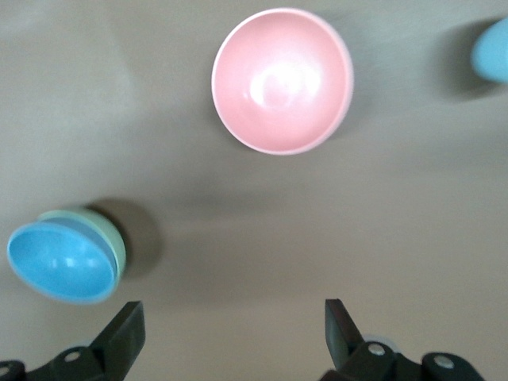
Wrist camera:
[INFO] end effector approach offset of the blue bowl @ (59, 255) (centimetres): 27.4
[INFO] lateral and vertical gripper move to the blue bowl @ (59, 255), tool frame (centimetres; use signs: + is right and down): [-27.2, 6.5]
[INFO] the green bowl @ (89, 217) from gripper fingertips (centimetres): 32.9
